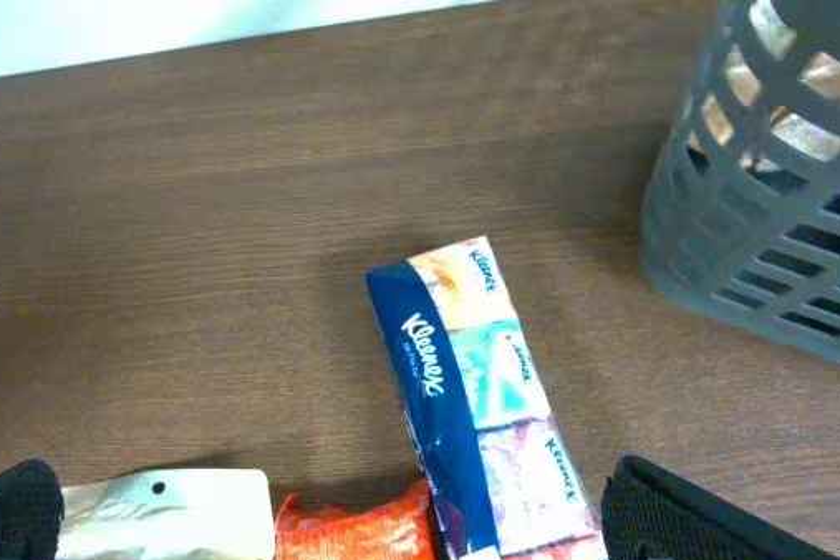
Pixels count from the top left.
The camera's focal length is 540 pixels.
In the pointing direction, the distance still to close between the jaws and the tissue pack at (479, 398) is 14.3 centimetres.
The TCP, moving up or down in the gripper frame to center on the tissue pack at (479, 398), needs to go 8.5 centimetres down.
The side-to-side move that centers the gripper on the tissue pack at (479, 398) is 6.4 centimetres right.
